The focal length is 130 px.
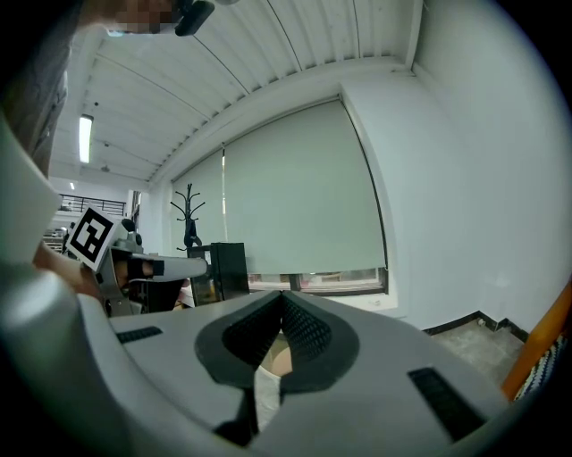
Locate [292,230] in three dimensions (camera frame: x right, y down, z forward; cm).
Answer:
(6.8, 3.7, 132.0)

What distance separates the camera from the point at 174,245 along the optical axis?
7.358 ft

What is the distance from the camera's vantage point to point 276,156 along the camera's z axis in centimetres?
142.7

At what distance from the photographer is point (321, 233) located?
3.990ft

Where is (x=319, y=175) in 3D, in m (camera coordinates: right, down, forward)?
(0.326, -0.500, 1.239)

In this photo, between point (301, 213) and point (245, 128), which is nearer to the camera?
point (301, 213)

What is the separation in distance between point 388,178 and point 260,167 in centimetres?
129.8

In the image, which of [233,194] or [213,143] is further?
[213,143]

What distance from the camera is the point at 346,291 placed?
119.1 cm

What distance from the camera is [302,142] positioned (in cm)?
131.5

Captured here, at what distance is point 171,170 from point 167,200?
0.638 m

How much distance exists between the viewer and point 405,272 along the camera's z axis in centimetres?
76.5

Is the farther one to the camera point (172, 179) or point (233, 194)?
point (172, 179)

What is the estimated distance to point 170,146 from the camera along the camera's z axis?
185.0 centimetres

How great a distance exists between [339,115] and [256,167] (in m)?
1.106

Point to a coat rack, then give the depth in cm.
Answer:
(189, 215), 125.2 cm

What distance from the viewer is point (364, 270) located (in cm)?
130.0

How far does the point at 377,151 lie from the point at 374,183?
0.285 metres
